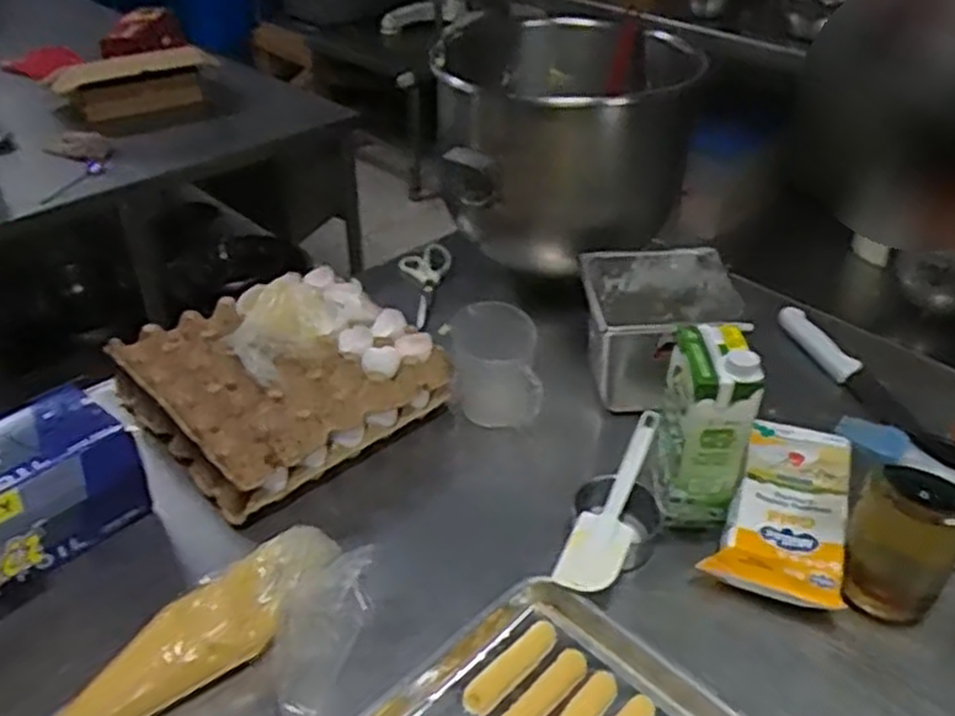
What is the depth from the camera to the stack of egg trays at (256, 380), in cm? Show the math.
Edge pixels: (167, 448), (400, 311)
Real span parallel to the image plane ≈ 31.4 cm
Apparent span = √((400 - 167)² + (448 - 311)²) = 270 px
Focal length ≈ 810 px
Distance from the camera = focal length · real span / apparent span = 810 · 31.4 / 270 = 94.2 cm
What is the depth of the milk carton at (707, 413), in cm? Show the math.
Edge pixels: (727, 322), (690, 528)
Real span parallel to the image plane ≈ 20.8 cm
Apparent span = √((727 - 690)² + (528 - 322)²) = 209 px
Distance from the camera = focal length · real span / apparent span = 810 · 20.8 / 209 = 80.6 cm
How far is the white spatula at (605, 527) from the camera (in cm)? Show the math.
Edge pixels: (659, 414), (551, 581)
Real span parallel to the image plane ≈ 19.6 cm
Apparent span = √((659 - 551)² + (581 - 414)²) = 199 px
Distance from the camera = focal length · real span / apparent span = 810 · 19.6 / 199 = 79.8 cm
